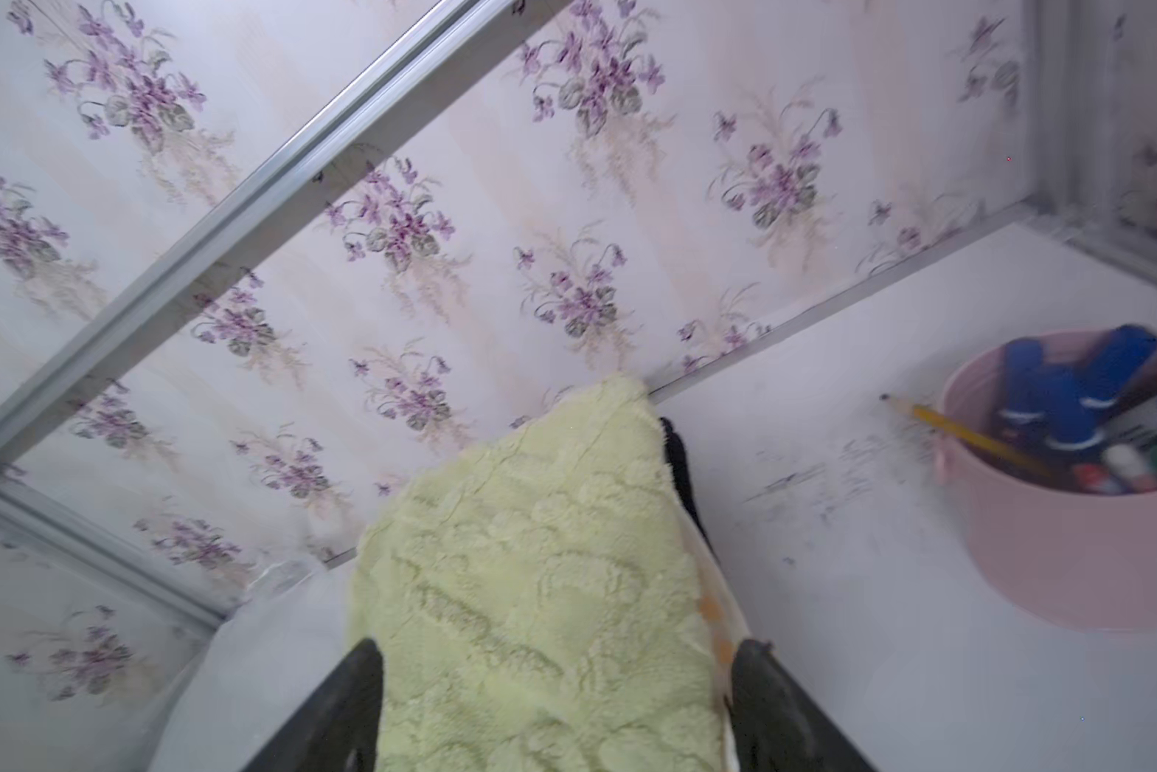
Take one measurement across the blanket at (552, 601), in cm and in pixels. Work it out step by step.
Real span ≈ 26.0 cm
Edges: (351, 601), (734, 601)
Span in the image = 734 − 351 = 383 px
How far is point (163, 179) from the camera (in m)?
0.472
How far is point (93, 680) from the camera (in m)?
0.670
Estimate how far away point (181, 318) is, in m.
0.545
